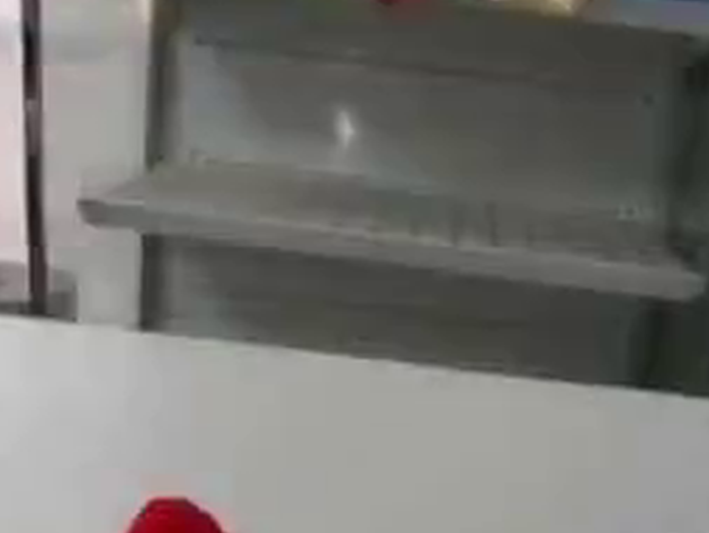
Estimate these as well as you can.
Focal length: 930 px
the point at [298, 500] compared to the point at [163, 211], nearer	point at [298, 500]
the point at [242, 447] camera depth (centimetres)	50.2
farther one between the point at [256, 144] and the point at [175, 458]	point at [256, 144]
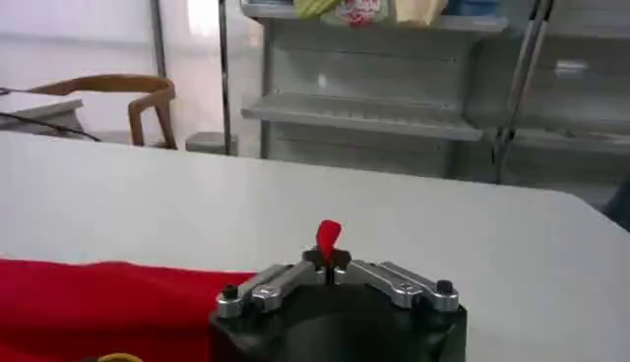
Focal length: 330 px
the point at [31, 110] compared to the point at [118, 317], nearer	point at [118, 317]
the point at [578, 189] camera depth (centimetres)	129.5
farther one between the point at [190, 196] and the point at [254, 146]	point at [254, 146]
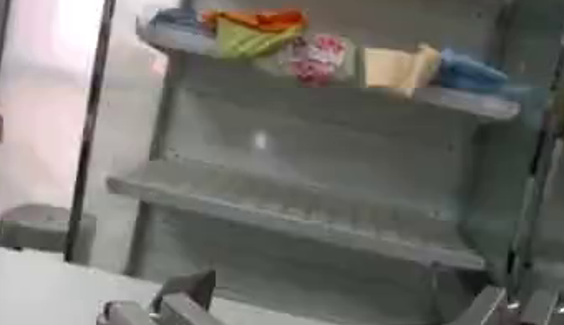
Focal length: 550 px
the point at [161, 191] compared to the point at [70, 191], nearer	point at [161, 191]
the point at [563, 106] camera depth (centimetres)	108.1
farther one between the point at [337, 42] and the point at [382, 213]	point at [382, 213]
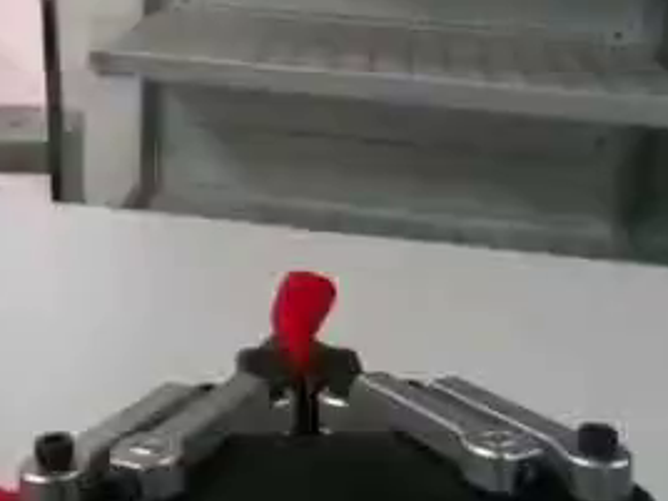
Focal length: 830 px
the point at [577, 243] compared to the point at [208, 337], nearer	point at [208, 337]
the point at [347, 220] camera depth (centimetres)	160.3
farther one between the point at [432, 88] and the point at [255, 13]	point at [255, 13]
